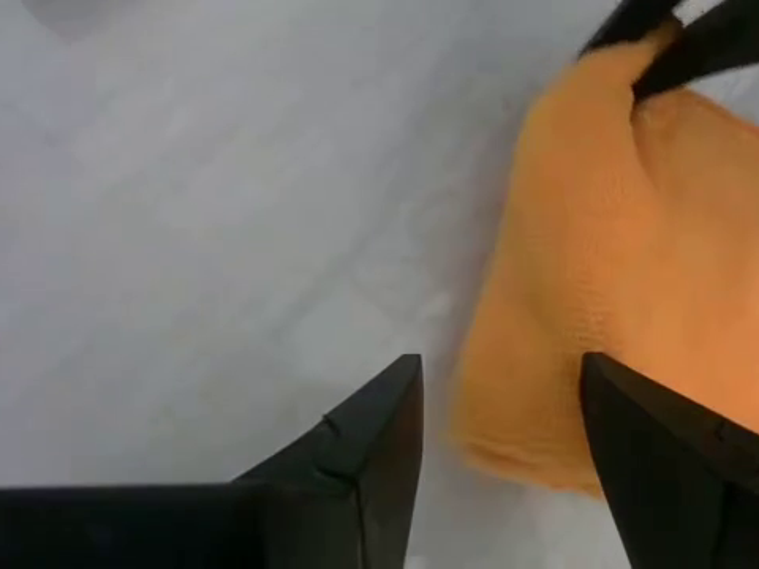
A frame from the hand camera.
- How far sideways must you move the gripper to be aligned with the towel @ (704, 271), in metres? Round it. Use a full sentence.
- The sideways correction needed to align the end effector with the towel @ (704, 271) is 0.08 metres to the right.
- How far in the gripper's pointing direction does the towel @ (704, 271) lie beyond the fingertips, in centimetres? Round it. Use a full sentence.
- The gripper's remaining advance to be level with the towel @ (704, 271) is 7 centimetres.
